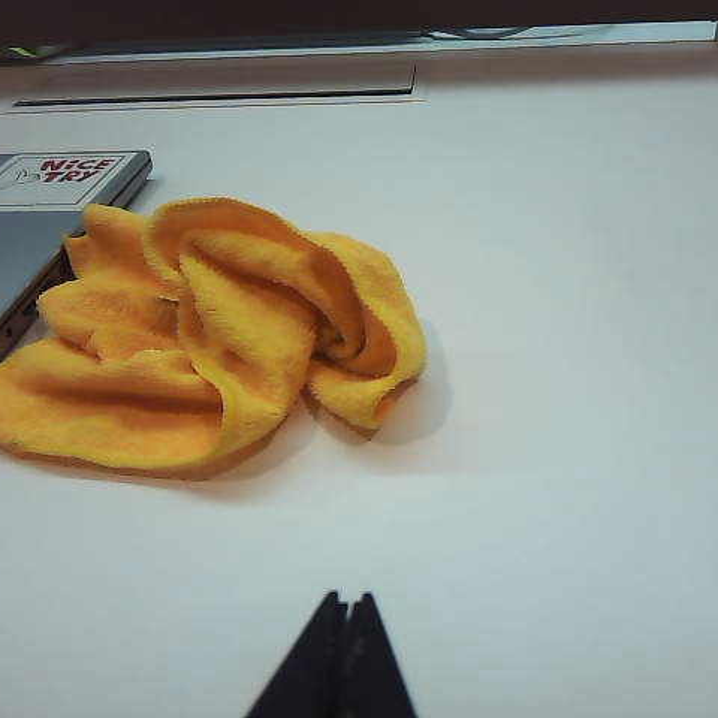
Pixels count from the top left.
An arrow drawn on the photo from the rag at (205, 338) to the white sticker at (56, 175) points which way horizontally, left or right?
left

If this photo were rotated 90 degrees counterclockwise, would the rag at (205, 338) be above or below the white sticker at (56, 175)?
above

Using top-left origin pixel coordinates, which of the rag at (205, 338) or the white sticker at (56, 175) has the maximum vertical coordinate?
the rag

Which is nearer to bumping into the bottom border of the picture: the white sticker at (56, 175) or the rag at (205, 338)?
the rag

